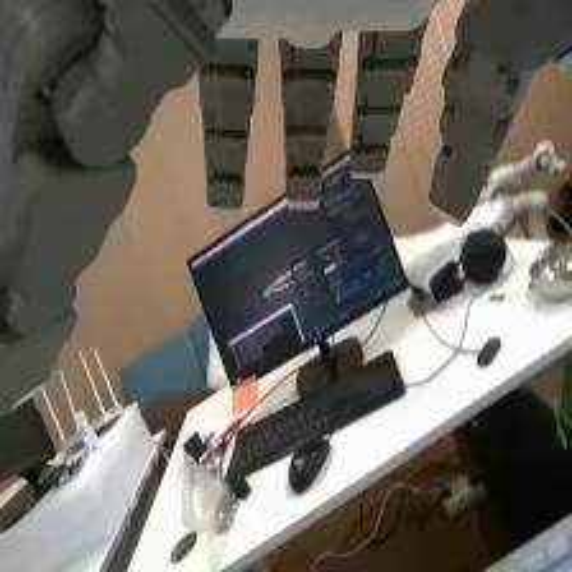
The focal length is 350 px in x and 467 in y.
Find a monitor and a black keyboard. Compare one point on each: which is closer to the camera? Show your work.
Monitor: pixel (282, 282), depth: about 98.9 cm
Black keyboard: pixel (376, 384), depth: about 80.0 cm
Comparison: 80.0 < 98.9
Closer to the camera: black keyboard
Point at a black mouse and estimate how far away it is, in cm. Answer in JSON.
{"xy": [307, 463], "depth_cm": 67.4}
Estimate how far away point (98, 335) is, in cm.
270.4
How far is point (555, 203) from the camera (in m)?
2.769
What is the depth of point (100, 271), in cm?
265.3
